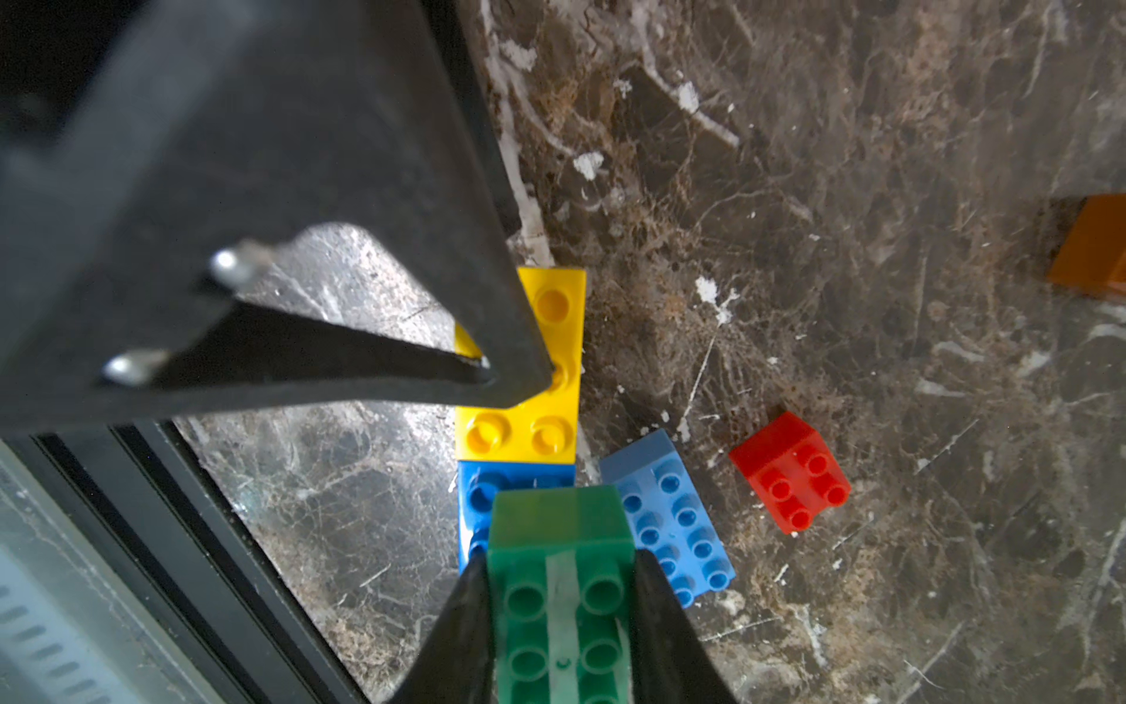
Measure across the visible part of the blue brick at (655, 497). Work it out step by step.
Physical span ≈ 6.6 cm
Edges: (629, 445), (704, 592)
Span in the image = √((704 - 629)² + (592 - 445)²) = 165 px
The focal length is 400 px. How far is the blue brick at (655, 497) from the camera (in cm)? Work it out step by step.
Distance = focal length × physical span / span in the image = 400 × 6.6 / 165 = 16.0 cm
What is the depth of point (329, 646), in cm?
19.5
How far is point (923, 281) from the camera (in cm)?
15.8
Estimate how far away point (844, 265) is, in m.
0.155
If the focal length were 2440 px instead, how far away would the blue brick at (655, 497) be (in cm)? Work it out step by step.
Distance = focal length × physical span / span in the image = 2440 × 6.6 / 165 = 97.6 cm
